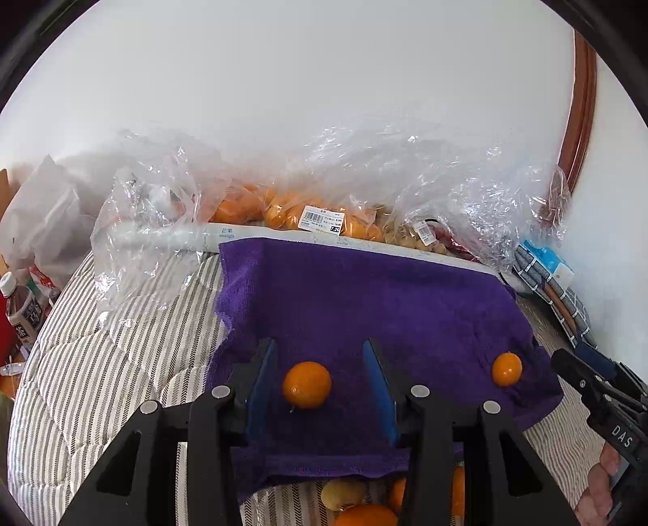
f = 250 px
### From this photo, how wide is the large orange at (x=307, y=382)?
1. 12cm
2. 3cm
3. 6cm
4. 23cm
2

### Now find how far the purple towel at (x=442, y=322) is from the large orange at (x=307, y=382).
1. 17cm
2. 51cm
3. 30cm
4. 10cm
1

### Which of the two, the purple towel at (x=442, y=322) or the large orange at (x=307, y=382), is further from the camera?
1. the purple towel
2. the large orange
1

